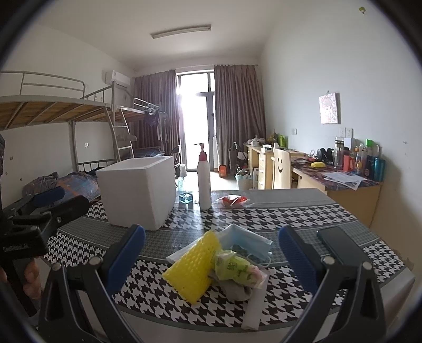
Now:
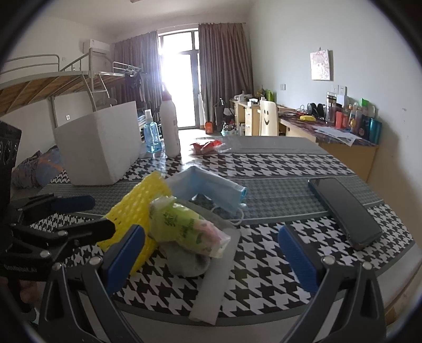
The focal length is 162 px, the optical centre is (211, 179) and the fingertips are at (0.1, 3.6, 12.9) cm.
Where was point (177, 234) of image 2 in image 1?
[234, 274]
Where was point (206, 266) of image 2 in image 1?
[250, 294]
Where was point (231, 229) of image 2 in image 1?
[263, 270]
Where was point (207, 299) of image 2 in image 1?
[252, 315]
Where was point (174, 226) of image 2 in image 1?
[233, 270]
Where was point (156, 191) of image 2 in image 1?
[211, 245]
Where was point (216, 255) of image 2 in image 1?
[258, 287]
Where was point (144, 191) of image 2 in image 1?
[204, 245]
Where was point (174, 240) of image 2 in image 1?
[231, 278]
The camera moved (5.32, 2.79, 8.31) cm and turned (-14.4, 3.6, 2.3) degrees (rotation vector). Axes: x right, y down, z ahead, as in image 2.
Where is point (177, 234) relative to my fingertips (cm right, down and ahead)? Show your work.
Match in image 1: (234, 274)
Lens distortion: too large to triangulate
Depth ≈ 13.5 cm
Right of the camera ≈ -2.9 cm
Down from the camera ≈ 4.8 cm
From the fingertips = (right, down, depth) - fingertips = (-2.9, 4.8, 13.5) - (0.1, 3.6, 12.9) = (-3.0, 1.2, 0.6) cm
If I closed now, would that point be between the fingertips? maybe
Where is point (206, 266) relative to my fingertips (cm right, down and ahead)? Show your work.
Match in image 1: (250, 294)
Lens distortion: too large to triangulate
Depth ≈ 13.9 cm
Right of the camera ≈ -0.4 cm
Down from the camera ≈ 8.2 cm
From the fingertips = (right, down, depth) - fingertips = (-0.4, 8.2, 13.9) - (0.1, 3.6, 12.9) = (-0.5, 4.6, 1.0) cm
If I closed now, would that point be between the fingertips? no
